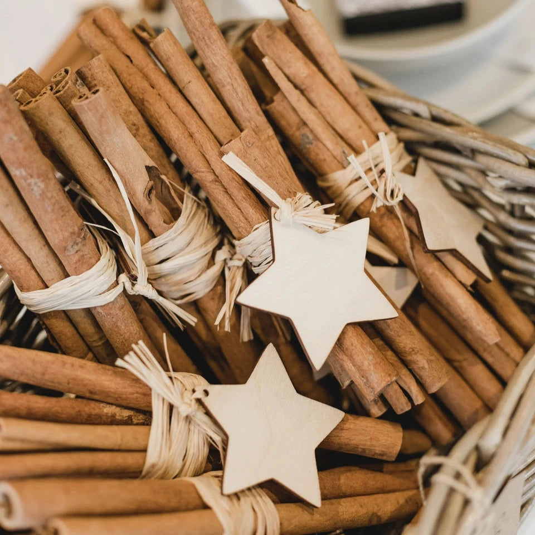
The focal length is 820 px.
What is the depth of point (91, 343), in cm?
26.1
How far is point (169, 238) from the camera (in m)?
0.255
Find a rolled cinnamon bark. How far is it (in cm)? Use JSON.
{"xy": [397, 236], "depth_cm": 27.4}
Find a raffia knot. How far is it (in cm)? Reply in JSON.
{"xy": [173, 417], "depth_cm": 23.7}
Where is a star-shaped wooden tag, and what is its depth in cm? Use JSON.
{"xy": [270, 429], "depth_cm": 23.9}
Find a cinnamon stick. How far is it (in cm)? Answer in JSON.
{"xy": [157, 212], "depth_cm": 25.4}
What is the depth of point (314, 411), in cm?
24.6
